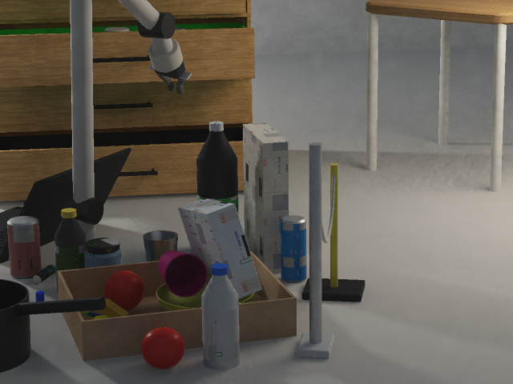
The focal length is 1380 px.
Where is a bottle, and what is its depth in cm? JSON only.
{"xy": [220, 321], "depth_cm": 238.9}
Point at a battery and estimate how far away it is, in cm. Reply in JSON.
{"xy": [43, 274], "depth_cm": 288.0}
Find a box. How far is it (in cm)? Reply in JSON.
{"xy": [264, 191], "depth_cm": 287.0}
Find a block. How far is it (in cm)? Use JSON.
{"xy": [113, 310], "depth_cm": 258.4}
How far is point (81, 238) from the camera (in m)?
2.782
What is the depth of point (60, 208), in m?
3.085
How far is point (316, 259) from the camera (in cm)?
244.5
